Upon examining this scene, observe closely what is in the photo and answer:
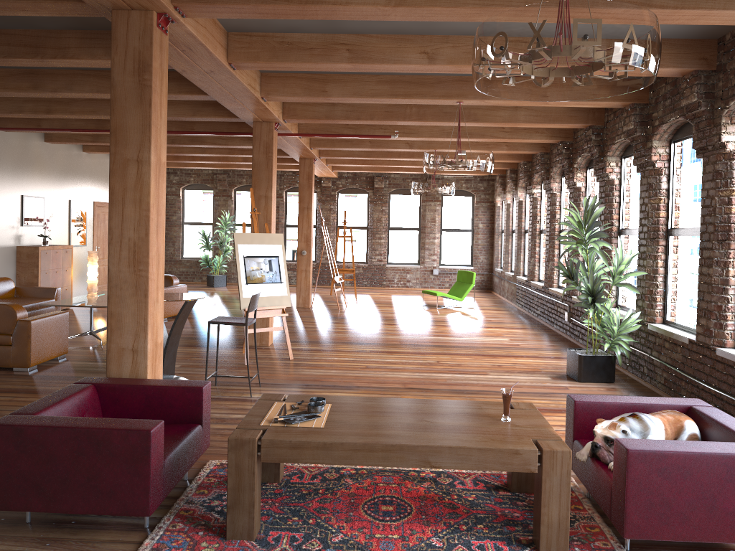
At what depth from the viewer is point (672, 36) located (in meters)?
5.55

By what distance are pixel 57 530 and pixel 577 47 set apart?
137 inches

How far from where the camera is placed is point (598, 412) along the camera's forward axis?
157 inches

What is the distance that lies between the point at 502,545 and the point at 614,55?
244 cm

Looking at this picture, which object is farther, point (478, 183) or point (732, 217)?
point (478, 183)

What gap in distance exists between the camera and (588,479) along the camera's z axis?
12.0 feet

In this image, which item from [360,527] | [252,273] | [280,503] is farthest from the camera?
[252,273]

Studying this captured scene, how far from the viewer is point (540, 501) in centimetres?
322

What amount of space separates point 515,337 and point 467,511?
21.7ft

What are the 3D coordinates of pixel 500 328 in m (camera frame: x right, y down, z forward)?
(2.31, 1.42, 11.01)

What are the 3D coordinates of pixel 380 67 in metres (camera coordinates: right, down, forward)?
(0.12, -1.63, 5.79)

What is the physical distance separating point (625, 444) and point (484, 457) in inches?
27.7

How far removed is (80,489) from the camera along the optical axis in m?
3.23

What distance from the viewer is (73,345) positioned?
849 centimetres

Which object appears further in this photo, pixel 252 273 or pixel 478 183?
pixel 478 183

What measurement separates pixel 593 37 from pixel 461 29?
322 cm

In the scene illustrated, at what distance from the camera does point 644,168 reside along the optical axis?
724 centimetres

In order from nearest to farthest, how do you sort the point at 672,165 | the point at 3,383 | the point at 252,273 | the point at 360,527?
the point at 360,527
the point at 3,383
the point at 672,165
the point at 252,273

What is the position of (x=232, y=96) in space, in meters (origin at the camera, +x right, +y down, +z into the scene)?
(-1.49, -1.66, 7.06)

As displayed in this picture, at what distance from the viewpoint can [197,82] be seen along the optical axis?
6.39m

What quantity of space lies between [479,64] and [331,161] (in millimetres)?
11884

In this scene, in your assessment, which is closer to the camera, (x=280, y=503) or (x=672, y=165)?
(x=280, y=503)

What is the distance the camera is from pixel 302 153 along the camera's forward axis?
12.3m
